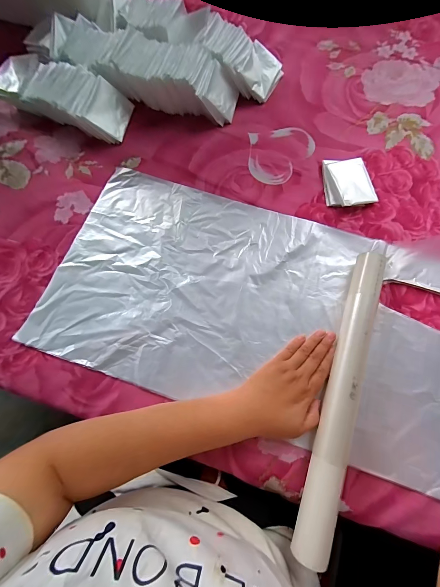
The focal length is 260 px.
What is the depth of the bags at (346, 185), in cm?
41.5
